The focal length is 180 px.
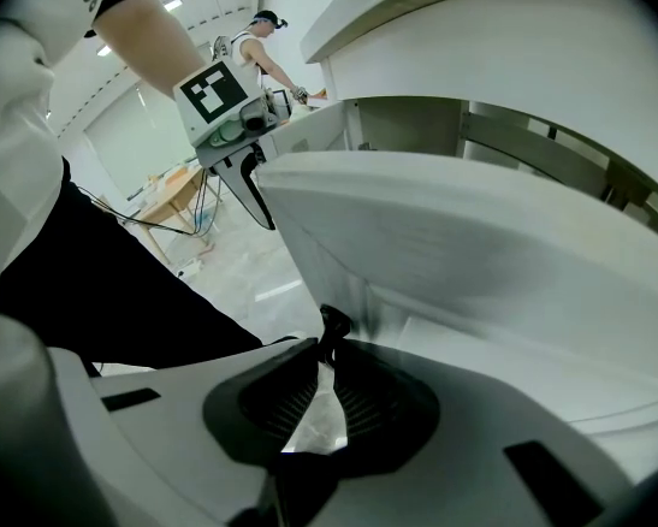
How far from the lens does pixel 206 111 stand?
12.4cm

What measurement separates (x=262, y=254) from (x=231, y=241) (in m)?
0.377

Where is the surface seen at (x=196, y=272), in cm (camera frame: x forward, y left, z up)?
(110.1, 91.4, -7.4)

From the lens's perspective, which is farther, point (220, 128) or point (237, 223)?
point (237, 223)

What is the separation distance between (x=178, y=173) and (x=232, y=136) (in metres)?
3.978

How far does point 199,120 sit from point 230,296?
94.0 cm

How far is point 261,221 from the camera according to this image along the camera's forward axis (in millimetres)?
200

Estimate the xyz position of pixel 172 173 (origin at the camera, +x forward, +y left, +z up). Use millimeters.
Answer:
(2625, 3043, 1683)

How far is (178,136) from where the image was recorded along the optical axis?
2462mm

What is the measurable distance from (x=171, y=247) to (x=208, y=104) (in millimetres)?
1934

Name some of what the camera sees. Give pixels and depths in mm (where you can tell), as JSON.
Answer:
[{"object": "small dark handle", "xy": [333, 321]}, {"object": "wooden table", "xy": [175, 194], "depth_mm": 983}, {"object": "big white cabinet door", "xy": [488, 253]}]

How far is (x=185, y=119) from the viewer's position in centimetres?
12.1

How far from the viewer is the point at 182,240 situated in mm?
1468

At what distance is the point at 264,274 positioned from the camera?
3.152ft

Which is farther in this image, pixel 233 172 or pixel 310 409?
pixel 310 409

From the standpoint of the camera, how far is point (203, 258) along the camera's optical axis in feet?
3.906

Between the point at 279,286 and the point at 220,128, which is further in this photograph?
the point at 279,286

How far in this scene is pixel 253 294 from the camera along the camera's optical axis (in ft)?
2.929
